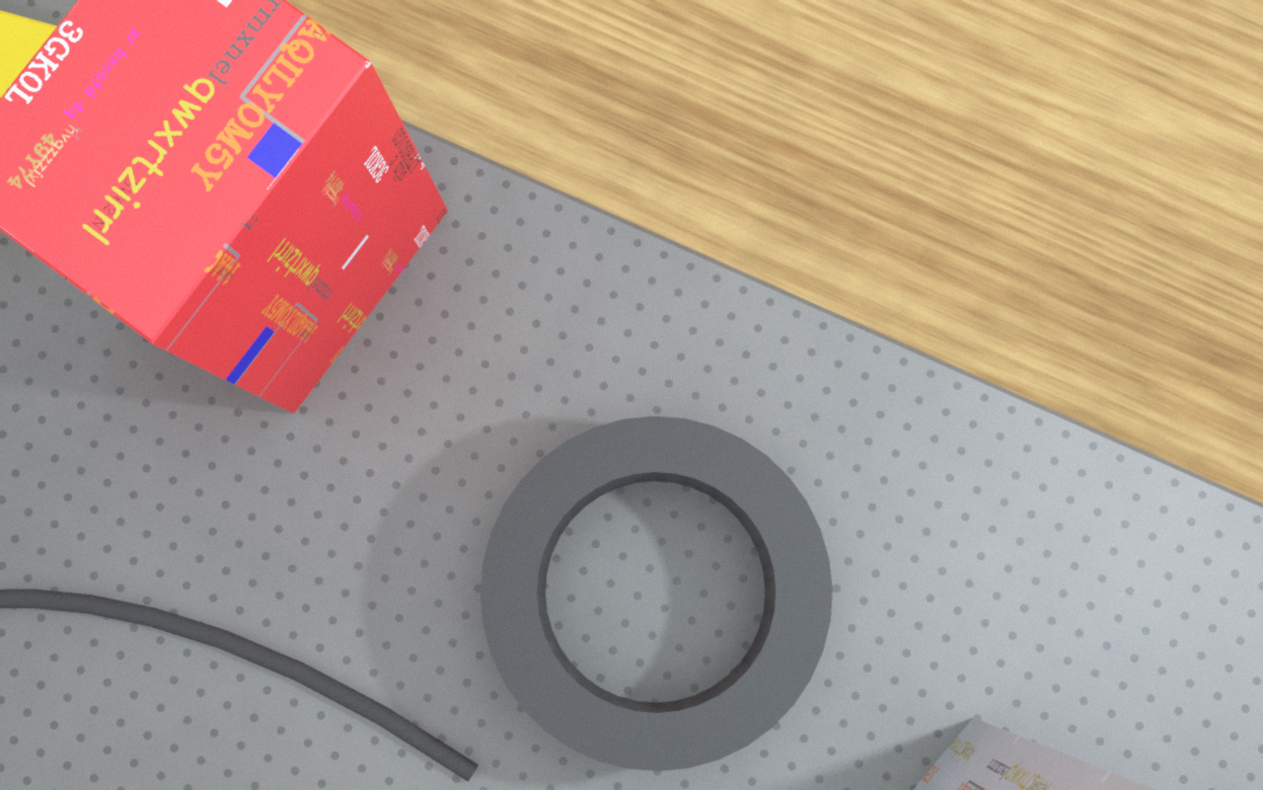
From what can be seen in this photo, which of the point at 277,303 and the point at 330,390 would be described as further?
the point at 330,390

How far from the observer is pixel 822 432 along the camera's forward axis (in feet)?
1.909

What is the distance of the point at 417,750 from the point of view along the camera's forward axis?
56.6 centimetres

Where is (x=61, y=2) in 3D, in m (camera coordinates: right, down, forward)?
(-0.206, -0.142, 0.602)

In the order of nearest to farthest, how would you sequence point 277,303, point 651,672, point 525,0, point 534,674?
point 277,303 → point 534,674 → point 651,672 → point 525,0

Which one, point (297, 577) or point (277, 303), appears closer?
point (277, 303)

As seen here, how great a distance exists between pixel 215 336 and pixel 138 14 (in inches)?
3.43

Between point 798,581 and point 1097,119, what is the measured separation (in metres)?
0.961

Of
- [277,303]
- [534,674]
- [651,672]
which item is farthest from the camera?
[651,672]

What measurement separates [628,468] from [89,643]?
0.201 meters

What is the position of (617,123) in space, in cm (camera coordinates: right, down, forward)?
(-1.2, -22.5, 138.4)

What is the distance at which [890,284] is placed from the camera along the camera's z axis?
1.367m

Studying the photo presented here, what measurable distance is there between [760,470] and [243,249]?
0.609ft

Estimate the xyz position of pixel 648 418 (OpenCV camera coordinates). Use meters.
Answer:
(0.006, 0.007, 0.535)

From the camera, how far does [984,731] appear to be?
1.778 ft

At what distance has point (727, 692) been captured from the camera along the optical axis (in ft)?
1.721

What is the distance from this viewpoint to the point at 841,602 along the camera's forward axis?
0.575 metres

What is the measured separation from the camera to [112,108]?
1.383ft

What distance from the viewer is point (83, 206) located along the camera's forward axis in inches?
16.49

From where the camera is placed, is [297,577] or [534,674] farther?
[297,577]

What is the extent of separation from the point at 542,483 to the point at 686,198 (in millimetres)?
869

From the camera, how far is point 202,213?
0.418 m

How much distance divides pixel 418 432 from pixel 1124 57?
98.5 centimetres
